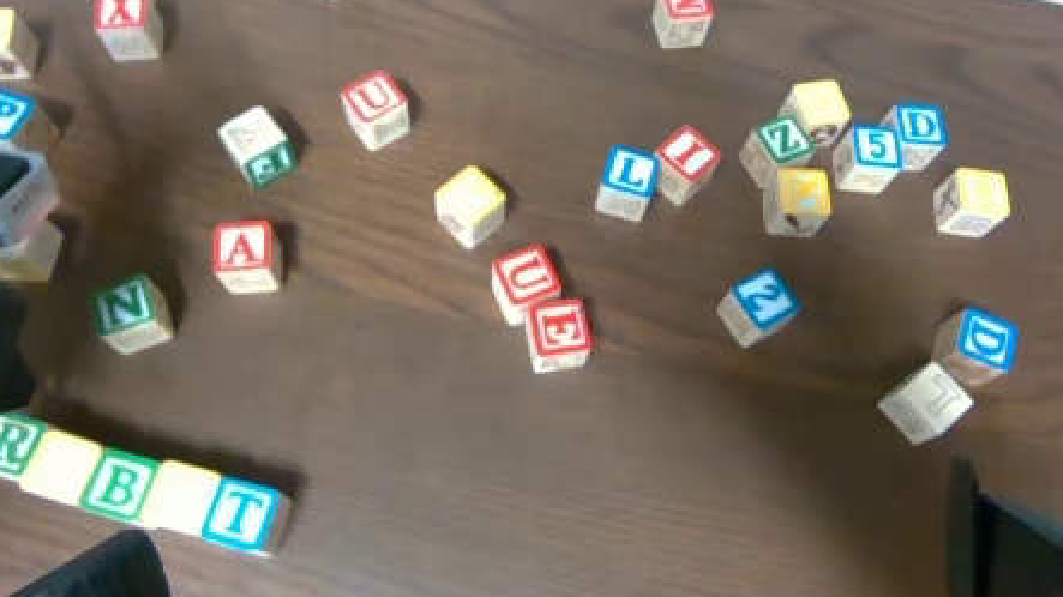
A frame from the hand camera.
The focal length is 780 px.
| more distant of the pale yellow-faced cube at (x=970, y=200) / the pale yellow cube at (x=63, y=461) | The pale yellow-faced cube |
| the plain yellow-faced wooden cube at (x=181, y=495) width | 0.029 m |
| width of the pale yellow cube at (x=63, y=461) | 0.029 m |
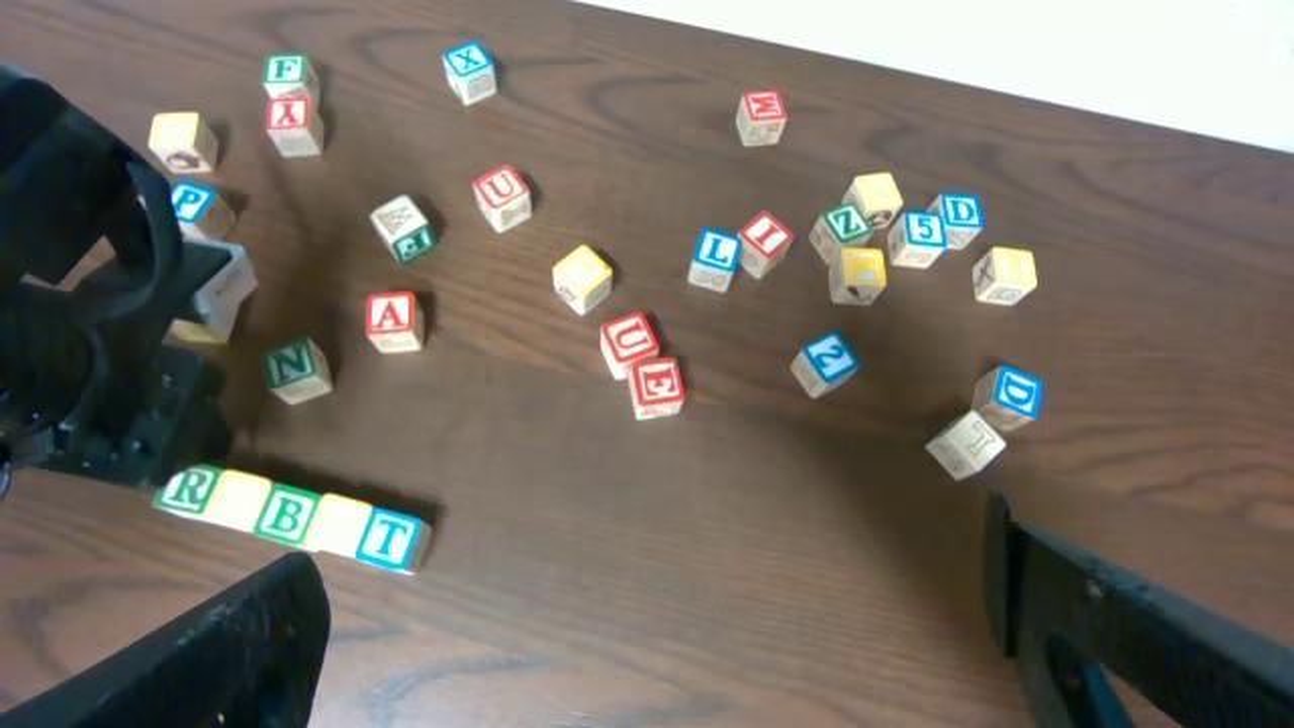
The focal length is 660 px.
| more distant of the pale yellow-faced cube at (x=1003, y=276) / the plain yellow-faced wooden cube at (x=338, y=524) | The pale yellow-faced cube |
